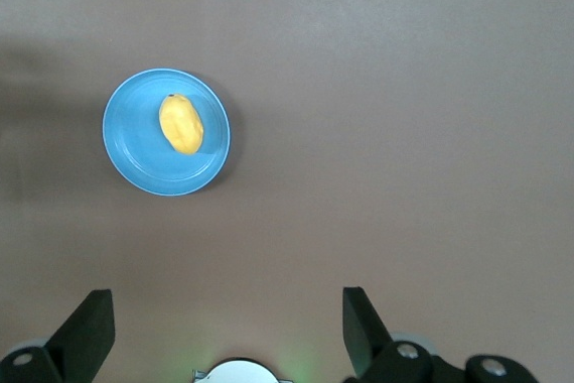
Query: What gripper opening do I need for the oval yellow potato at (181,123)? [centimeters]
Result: ~5.5 cm
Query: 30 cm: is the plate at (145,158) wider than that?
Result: no
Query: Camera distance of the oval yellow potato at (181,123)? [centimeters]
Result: ~54.1 cm
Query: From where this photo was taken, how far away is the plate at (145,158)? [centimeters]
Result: ~62.2 cm
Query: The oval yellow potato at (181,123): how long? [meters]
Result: ~0.086 m
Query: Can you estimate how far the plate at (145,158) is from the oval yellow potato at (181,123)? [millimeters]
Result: ~120 mm
